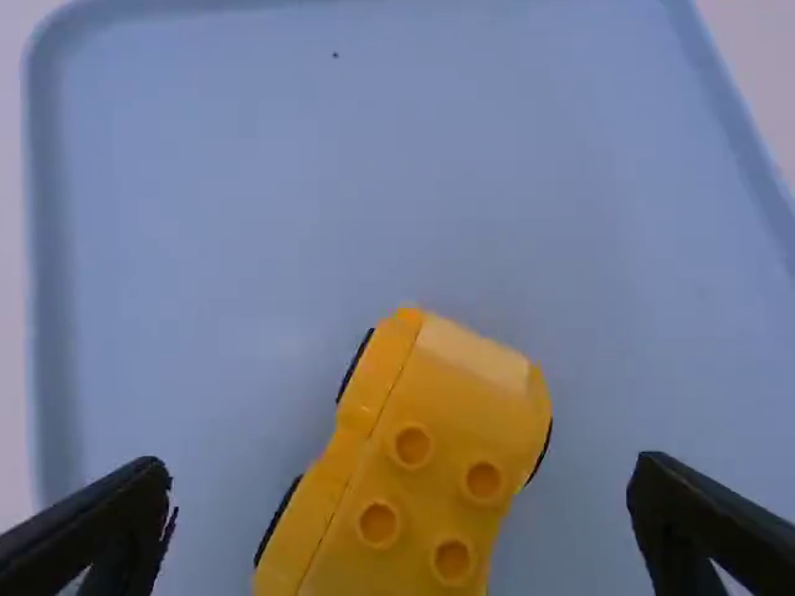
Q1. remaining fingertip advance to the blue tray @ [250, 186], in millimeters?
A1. About 115 mm.

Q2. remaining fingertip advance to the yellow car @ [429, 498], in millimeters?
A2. About 11 mm.

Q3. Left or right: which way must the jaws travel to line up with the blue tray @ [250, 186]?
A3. Left.

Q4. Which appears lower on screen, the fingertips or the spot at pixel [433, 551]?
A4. The spot at pixel [433, 551].

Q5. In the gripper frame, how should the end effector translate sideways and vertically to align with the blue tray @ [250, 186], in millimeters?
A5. Left 58 mm / up 32 mm.

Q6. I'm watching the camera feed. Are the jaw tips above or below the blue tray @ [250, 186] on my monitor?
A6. Below.

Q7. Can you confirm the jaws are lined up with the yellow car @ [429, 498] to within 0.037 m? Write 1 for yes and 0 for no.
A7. 1

